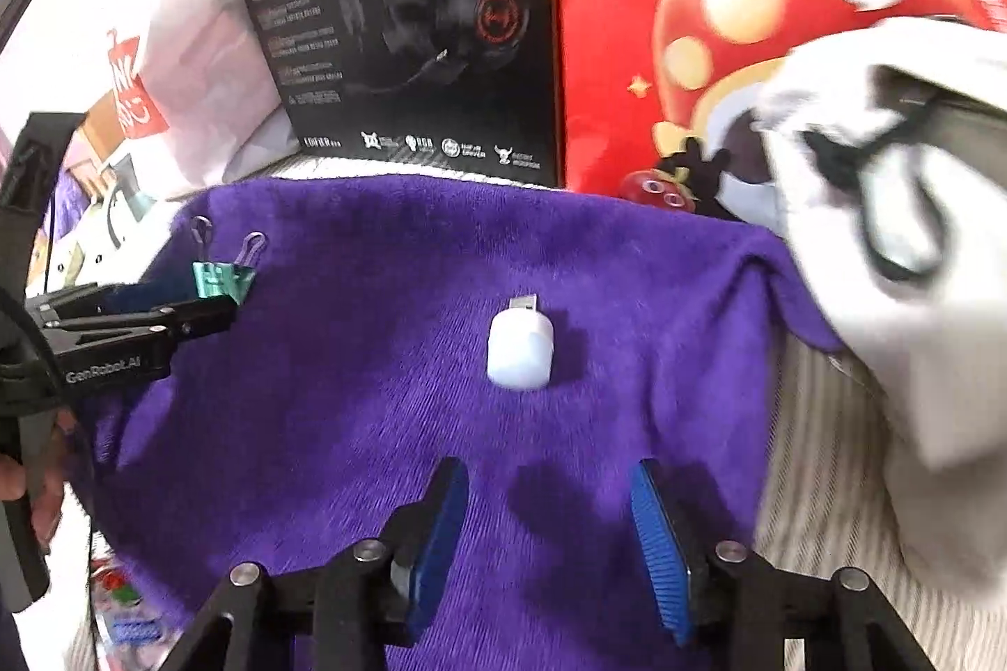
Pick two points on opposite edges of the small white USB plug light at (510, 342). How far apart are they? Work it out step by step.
Actual span ≈ 2.3 cm
Edges: (487, 342), (553, 342)
Span in the image = 553 − 487 = 66 px
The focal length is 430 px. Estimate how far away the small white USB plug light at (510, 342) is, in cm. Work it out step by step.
Depth = focal length × actual span ÷ span in the image = 430 × 2.3 ÷ 66 = 15.0 cm
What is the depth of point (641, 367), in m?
0.16
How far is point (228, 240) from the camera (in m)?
0.20
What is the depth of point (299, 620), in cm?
6.1
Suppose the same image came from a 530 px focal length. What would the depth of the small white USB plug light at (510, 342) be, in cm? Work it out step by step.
Depth = focal length × actual span ÷ span in the image = 530 × 2.3 ÷ 66 = 18.5 cm
